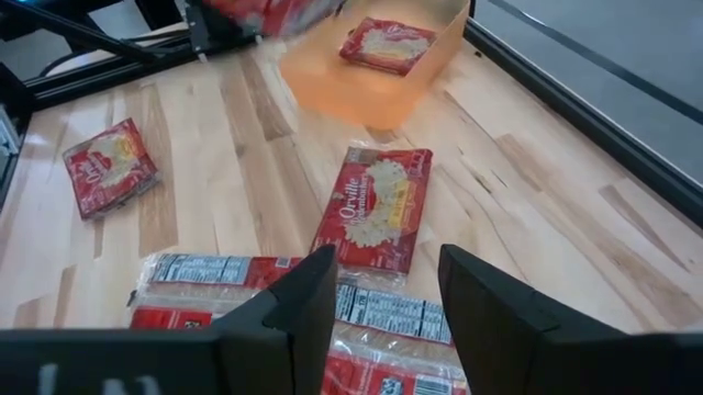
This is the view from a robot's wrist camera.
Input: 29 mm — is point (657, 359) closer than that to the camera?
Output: no
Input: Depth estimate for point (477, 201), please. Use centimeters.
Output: approximately 39 cm
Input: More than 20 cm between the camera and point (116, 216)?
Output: yes
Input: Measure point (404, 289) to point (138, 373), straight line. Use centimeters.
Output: approximately 32 cm
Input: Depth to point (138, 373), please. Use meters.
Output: approximately 0.04 m
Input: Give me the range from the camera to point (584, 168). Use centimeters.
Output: approximately 40 cm
